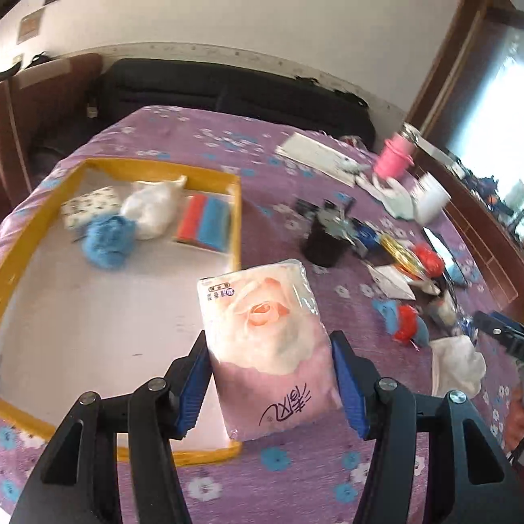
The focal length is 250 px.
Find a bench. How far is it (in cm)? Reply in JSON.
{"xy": [306, 468], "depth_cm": 15.1}
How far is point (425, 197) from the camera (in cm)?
46.3
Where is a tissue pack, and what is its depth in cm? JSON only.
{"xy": [270, 343], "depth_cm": 10.4}
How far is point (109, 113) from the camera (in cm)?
103.6
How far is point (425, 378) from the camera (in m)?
0.241
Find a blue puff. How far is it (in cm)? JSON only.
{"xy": [109, 240], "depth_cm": 19.7}
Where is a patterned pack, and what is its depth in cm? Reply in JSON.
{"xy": [90, 206], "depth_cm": 22.0}
